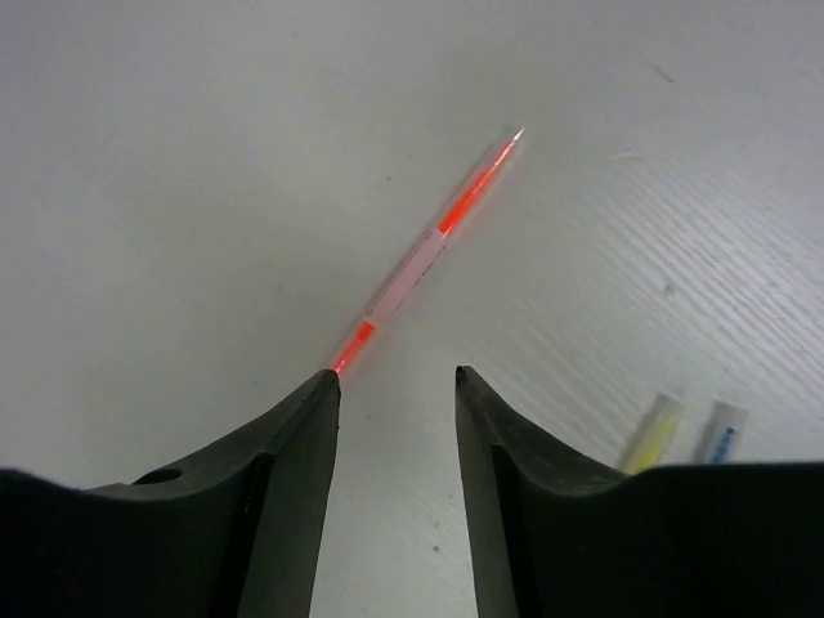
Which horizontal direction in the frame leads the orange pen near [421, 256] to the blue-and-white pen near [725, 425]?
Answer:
right
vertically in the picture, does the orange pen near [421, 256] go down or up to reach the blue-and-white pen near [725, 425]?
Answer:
down
